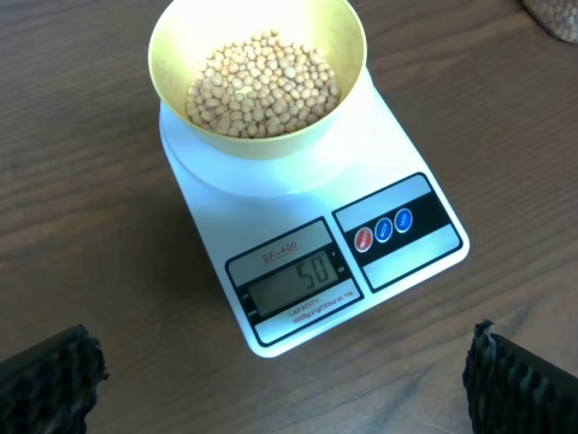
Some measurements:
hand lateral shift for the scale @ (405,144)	7.9 centimetres right
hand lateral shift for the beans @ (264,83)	1.4 centimetres left
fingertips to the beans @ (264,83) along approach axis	18.6 centimetres
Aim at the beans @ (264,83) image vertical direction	up
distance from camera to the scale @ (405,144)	26.2 centimetres
